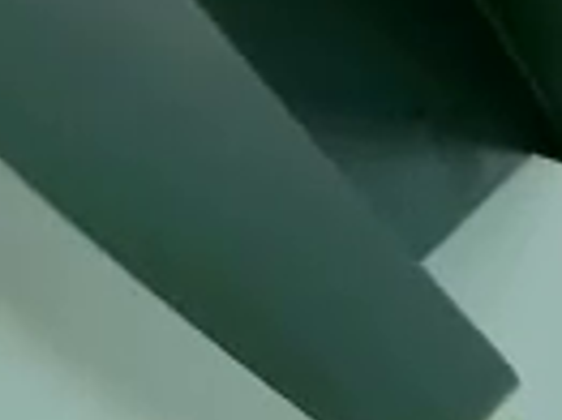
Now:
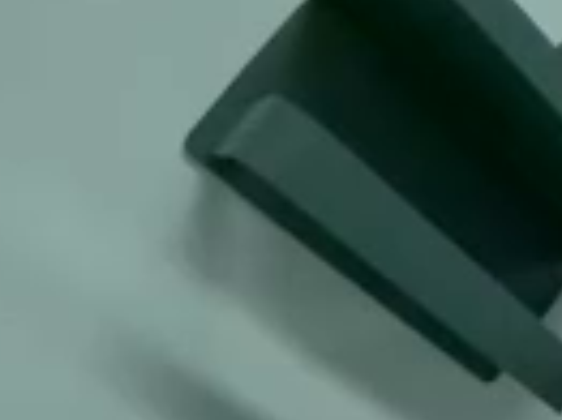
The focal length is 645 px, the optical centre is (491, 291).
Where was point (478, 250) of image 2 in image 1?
[315, 95]
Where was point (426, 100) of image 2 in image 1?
out of view
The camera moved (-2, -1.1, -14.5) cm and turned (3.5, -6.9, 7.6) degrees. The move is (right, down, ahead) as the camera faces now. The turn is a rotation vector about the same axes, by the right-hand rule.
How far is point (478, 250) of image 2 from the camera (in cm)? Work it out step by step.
Same point in image 1: (315, 95)
Lens distortion: too large to triangulate
Depth by eye ≈ 27.9 cm
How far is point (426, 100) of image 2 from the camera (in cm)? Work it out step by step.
Same point in image 1: out of view, so can't triangulate
Depth by eye ≈ 25.4 cm
